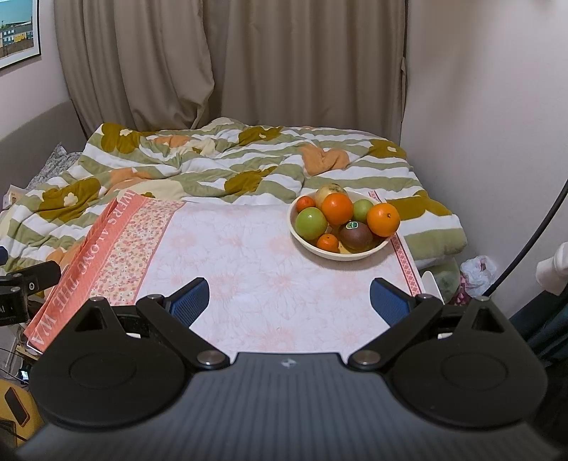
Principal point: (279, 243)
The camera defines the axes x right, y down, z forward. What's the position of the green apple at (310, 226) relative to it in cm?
[3.9, 1.4, 43.8]
